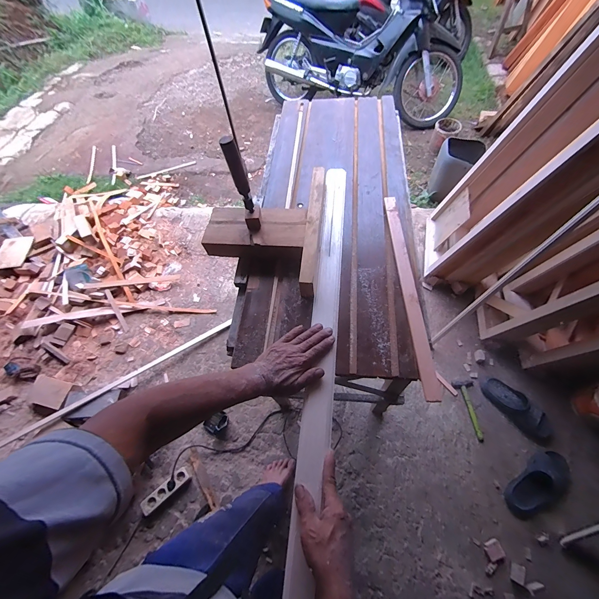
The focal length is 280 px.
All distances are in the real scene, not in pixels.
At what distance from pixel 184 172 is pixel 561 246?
96.52 inches

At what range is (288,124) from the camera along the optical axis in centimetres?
97.0

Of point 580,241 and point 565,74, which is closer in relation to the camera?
point 565,74

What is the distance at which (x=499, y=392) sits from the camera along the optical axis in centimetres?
121.8

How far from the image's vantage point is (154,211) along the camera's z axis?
1.985 meters

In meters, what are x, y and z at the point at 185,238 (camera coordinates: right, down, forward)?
(-0.739, -0.396, 1.842)

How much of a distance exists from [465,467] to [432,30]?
2710mm

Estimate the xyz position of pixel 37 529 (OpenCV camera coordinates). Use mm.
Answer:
(-176, 154, 190)

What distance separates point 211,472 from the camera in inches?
47.12

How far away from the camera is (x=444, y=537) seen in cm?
103.6

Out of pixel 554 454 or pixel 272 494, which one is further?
pixel 554 454

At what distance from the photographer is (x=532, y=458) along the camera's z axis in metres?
1.101

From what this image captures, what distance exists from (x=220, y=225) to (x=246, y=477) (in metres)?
1.045

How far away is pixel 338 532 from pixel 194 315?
1.371m

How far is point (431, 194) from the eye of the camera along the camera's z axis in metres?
1.870

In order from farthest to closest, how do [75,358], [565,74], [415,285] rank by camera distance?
1. [75,358]
2. [565,74]
3. [415,285]

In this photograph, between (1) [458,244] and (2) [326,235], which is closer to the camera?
(2) [326,235]

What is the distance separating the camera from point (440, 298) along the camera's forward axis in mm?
1475

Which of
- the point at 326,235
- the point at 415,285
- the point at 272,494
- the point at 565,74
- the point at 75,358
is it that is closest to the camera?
the point at 415,285

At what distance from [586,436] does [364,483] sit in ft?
2.899

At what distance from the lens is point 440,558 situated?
3.315 feet

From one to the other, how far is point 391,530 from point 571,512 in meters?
0.640

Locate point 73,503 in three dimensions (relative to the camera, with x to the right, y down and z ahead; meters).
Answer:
(-0.175, 0.158, 0.220)
